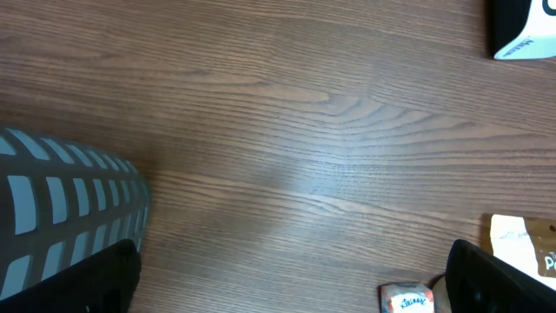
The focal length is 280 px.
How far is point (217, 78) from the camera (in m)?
0.337
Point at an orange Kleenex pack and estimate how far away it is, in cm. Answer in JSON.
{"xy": [407, 299], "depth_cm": 30.6}
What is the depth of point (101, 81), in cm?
33.1
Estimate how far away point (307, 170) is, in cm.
33.7
